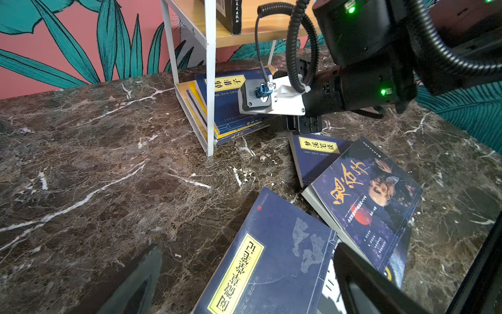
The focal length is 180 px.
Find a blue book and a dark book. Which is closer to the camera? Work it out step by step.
Blue book: pixel (265, 278), depth ≈ 23.0 cm
Dark book: pixel (365, 194), depth ≈ 30.9 cm
Comparison: 23.0 < 30.9
Closer: blue book
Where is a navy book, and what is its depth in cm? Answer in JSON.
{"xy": [230, 120], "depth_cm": 32.6}
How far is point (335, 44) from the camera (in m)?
0.166
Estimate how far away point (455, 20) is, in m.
0.143
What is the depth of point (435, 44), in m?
0.139
